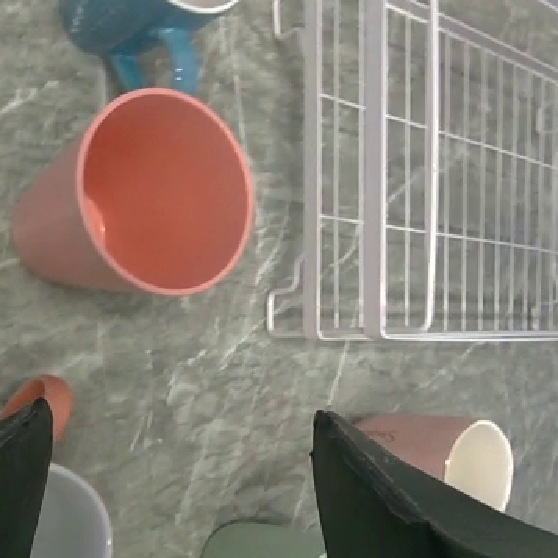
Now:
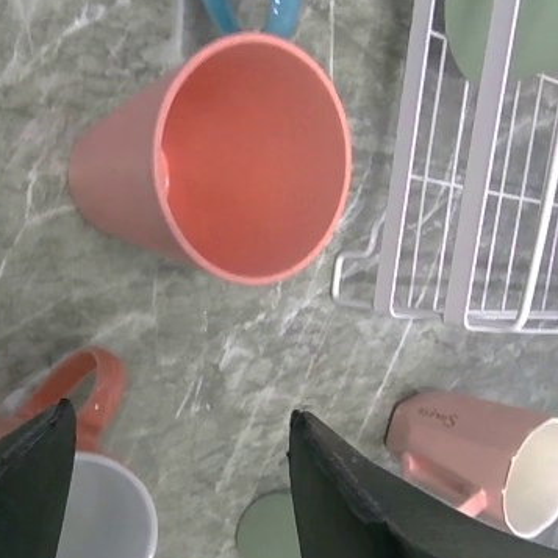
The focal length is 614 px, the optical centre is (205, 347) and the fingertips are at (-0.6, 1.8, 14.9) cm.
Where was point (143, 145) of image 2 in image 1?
[69, 183]
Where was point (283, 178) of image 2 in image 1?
[198, 212]
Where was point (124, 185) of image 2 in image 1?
[58, 226]
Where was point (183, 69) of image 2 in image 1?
[96, 119]
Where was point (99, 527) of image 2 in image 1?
[58, 544]
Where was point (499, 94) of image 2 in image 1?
[381, 136]
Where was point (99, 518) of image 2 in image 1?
[60, 534]
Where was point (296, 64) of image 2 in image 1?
[192, 111]
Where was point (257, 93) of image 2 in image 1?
[165, 140]
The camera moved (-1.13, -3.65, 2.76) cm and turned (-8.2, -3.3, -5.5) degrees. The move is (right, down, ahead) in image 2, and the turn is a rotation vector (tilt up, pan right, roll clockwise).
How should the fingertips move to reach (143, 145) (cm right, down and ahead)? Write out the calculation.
In image 1: (69, 183)
Lens distortion: small
With the camera's turn undone = (69, 183) rotated by (8.2, 3.3, 5.5) degrees = (121, 75)
Shift in y = 75 - 145 = -70 px
Pixels from centre = 75 - 347 = -272 px
Depth = (focal length × move down - pixels from centre × move ahead) / shift = (614 × (-3.65) - (-272) × 2.76) / (-70) = (-2241.1 - (-750.72)) / (-70) = -1490.38 / (-70) = 21.3 cm
Right of the camera = (x - centre x) × depth / focal length = (143 - 205) × 21.3 / 614 = -2.2 cm
Down from the camera = (y - centre y) × depth / focal length = (145 - 347) × 21.3 / 614 = -7.0 cm
Offset = (right, down, depth) - fingertips = (-2.2, -7.0, 21.3) - (-0.6, 1.8, 14.9) = (-1.6, -8.8, 6.4) cm
Would the fingertips close on that exact spot? no
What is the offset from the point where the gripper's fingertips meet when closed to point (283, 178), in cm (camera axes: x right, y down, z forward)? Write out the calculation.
In image 1: (198, 212)
Lens distortion: small
With the camera's turn undone = (198, 212) rotated by (8.2, 3.3, 5.5) degrees = (252, 118)
Shift in y = 118 - 178 = -60 px
Pixels from centre = 118 - 347 = -229 px
Depth = (focal length × move down - pixels from centre × move ahead) / shift = (614 × (-3.65) - (-229) × 2.76) / (-60) = (-2241.1 - (-632.04)) / (-60) = -1609.06 / (-60) = 26.8 cm
Right of the camera = (x - centre x) × depth / focal length = (283 - 205) × 26.8 / 614 = 3.4 cm
Down from the camera = (y - centre y) × depth / focal length = (178 - 347) × 26.8 / 614 = -7.4 cm
Offset = (right, down, depth) - fingertips = (3.4, -7.4, 26.8) - (-0.6, 1.8, 14.9) = (4.0, -9.2, 11.9) cm
Would the fingertips close on that exact spot? no
